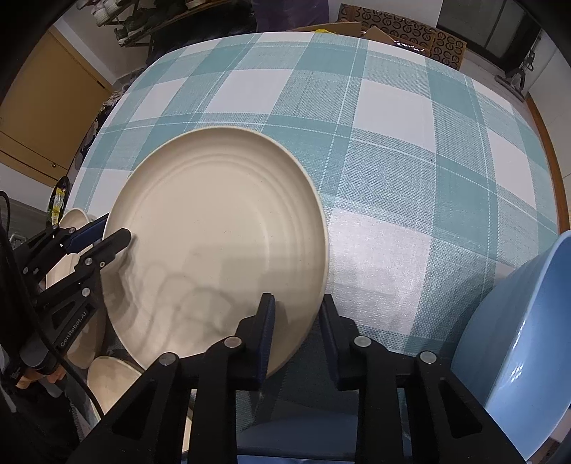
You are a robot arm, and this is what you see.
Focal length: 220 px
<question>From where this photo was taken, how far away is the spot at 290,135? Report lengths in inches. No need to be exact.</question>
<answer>6</answer>
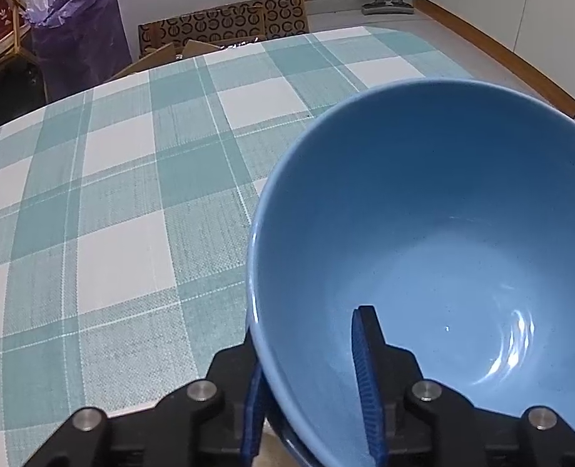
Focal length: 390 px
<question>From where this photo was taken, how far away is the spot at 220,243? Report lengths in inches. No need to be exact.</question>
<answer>10</answer>
